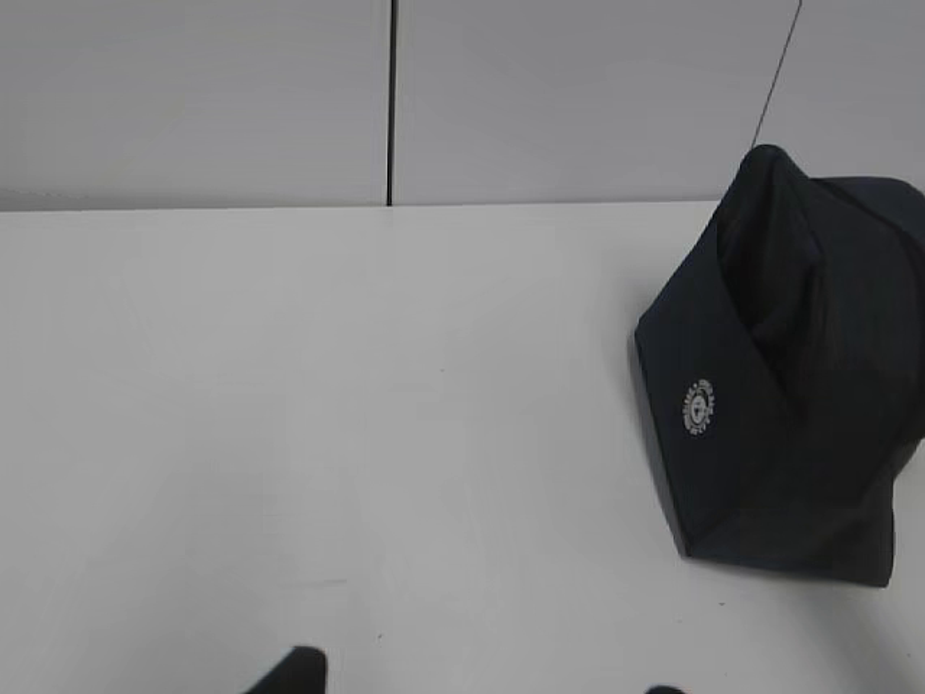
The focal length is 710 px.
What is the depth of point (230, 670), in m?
0.330
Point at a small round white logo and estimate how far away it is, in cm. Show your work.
Pixel: (698, 401)
Edges: (698, 382), (698, 434)
Size in the image = 434 - 382 = 52 px
Physical size ≈ 2.9 cm
Distance = focal length * physical size / size in the image = 710 * 2.9 / 52 = 39.6 cm
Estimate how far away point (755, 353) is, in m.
0.350
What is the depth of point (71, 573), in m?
0.357
